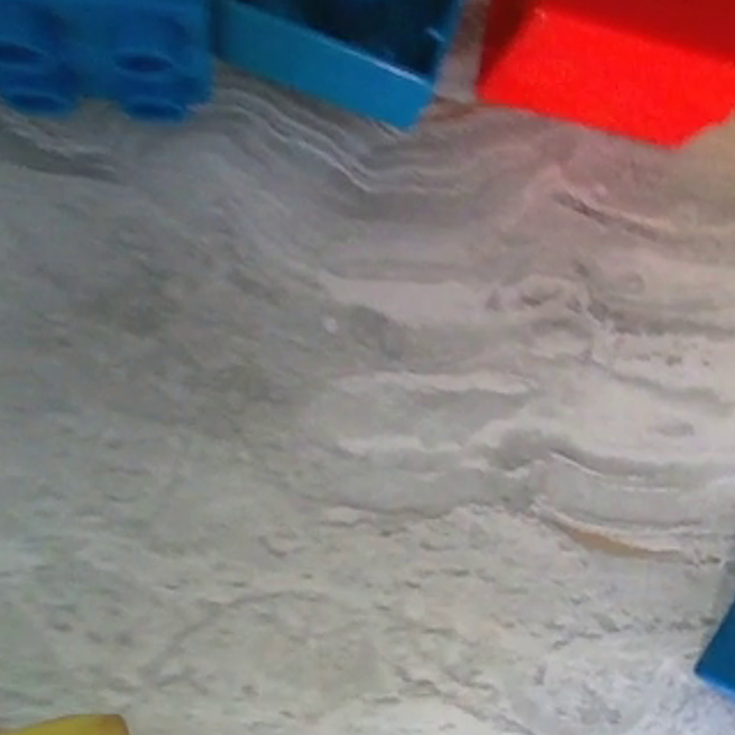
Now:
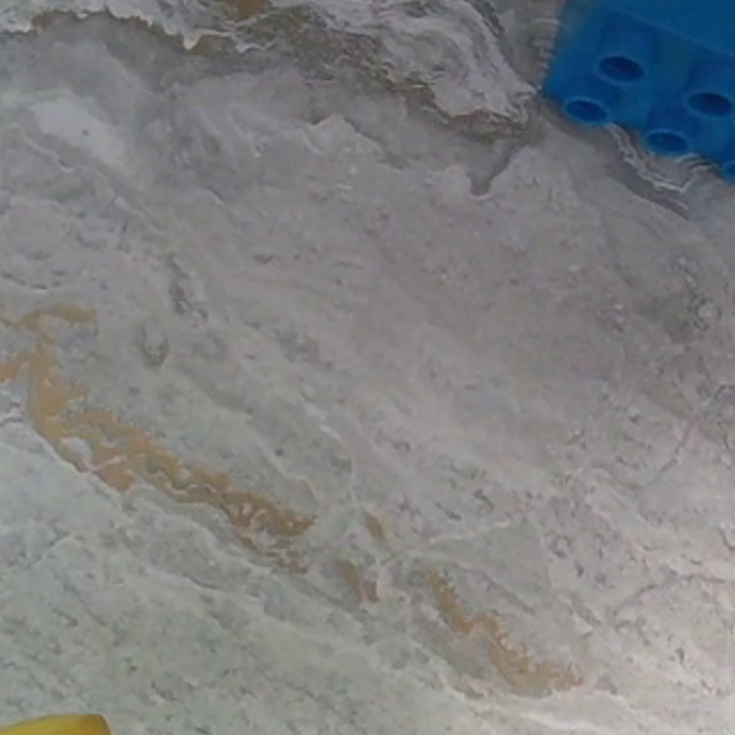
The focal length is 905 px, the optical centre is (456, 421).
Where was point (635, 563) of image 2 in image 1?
[162, 609]
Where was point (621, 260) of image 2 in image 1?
[43, 259]
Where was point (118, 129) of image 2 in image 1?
out of view
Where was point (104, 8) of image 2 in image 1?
out of view
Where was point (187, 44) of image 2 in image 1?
out of view
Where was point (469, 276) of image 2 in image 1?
out of view
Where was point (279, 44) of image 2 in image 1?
out of view
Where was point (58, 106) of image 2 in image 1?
out of view
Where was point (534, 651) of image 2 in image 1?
out of view
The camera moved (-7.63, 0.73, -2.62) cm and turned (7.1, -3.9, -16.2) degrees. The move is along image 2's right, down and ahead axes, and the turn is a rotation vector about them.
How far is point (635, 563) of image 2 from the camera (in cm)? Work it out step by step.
Match in image 1: (162, 609)
Lens distortion: small
With the camera's turn undone = (162, 609) rotated by (-7.1, 3.9, 16.2) degrees = (164, 640)
Shift in x = 164 - 635 = -471 px
Pixels from centre = 164 - 456 = -292 px
Depth = (focal length * move right - pixels from centre * move ahead) / shift = (905 * (-7.63) - (-292) * (-2.62)) / (-471) = (-6905.15 - 765.04) / (-471) = -7670.19 / (-471) = 16.3 cm
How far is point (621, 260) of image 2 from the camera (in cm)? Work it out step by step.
Match in image 1: (43, 259)
Lens distortion: small
With the camera's turn undone = (43, 259) rotated by (-7.1, 3.9, 16.2) degrees = (165, 279)
Shift in x = 165 - 621 = -456 px
Pixels from centre = 165 - 456 = -291 px
Depth = (focal length * move right - pixels from centre * move ahead) / shift = (905 * (-7.63) - (-291) * (-2.62)) / (-456) = (-6905.15 - 762.42) / (-456) = -7667.57 / (-456) = 16.8 cm
